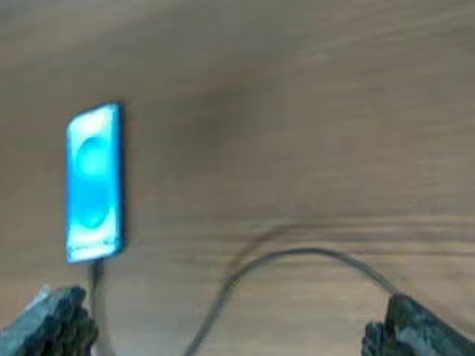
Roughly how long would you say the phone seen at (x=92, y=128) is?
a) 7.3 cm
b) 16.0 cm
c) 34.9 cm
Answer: b)
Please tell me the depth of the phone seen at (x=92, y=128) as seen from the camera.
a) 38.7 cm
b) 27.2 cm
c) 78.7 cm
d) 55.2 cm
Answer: d)
